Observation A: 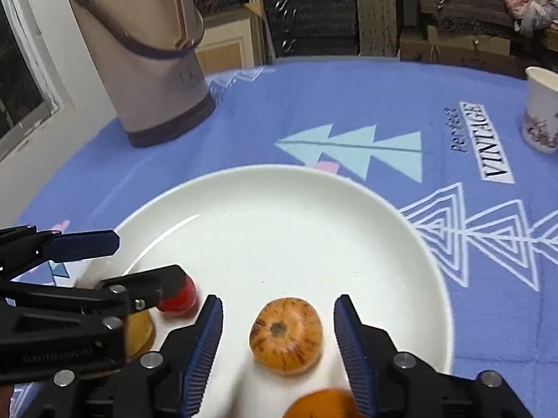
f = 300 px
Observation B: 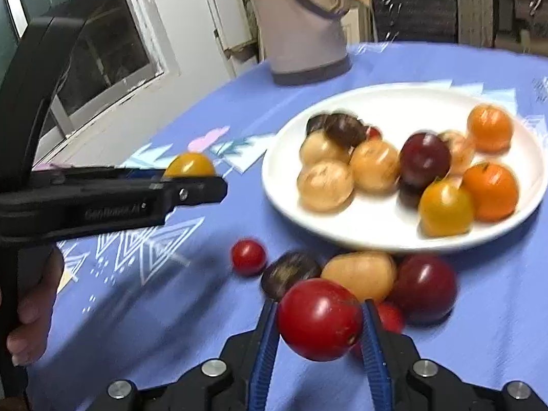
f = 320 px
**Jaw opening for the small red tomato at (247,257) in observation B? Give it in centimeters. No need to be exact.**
3 centimetres

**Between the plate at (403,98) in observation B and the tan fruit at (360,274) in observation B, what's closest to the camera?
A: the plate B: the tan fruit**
B: the tan fruit

